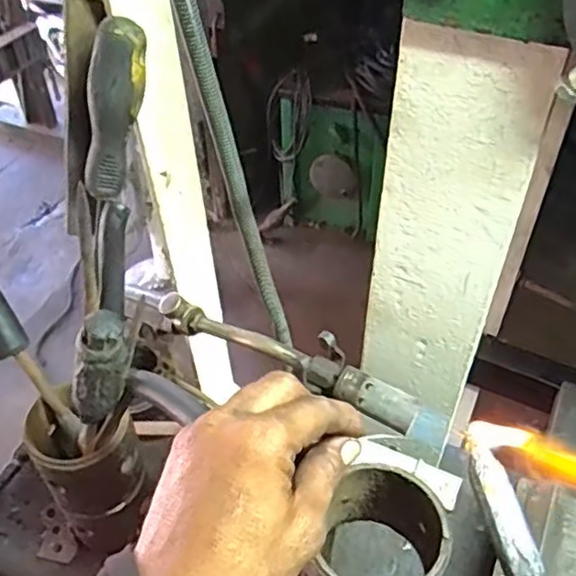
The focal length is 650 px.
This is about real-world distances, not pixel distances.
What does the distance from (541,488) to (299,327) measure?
191.5 centimetres

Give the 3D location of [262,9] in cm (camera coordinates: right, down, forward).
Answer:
(-8.0, -86.7, 207.9)

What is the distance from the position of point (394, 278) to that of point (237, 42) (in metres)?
1.554

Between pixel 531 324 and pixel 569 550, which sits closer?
pixel 569 550

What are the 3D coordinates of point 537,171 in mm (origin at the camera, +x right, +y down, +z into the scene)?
(328, -152, 860)

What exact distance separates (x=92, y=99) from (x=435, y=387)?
1.765 feet

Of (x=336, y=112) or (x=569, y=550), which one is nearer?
(x=569, y=550)

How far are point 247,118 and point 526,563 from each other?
200.6cm

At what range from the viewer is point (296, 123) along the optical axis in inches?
78.04

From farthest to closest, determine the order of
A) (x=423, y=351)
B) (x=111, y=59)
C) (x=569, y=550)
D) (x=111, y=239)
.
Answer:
(x=423, y=351) → (x=569, y=550) → (x=111, y=239) → (x=111, y=59)

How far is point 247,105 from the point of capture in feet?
7.142

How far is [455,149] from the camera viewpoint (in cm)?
56.5

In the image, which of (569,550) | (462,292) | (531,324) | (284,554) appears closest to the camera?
(284,554)

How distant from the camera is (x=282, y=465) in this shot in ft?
0.957

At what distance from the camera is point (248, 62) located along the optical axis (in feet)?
6.945

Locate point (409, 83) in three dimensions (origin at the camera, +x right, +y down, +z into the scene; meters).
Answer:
(0.100, -0.168, 0.545)

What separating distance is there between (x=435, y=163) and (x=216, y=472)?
0.388 metres

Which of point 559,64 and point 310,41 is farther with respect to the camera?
point 310,41

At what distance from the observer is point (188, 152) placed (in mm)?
478

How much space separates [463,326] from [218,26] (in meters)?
1.406

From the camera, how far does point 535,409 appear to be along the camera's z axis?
1151 mm

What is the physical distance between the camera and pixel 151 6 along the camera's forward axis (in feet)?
1.293

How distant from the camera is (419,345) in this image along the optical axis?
75.3cm
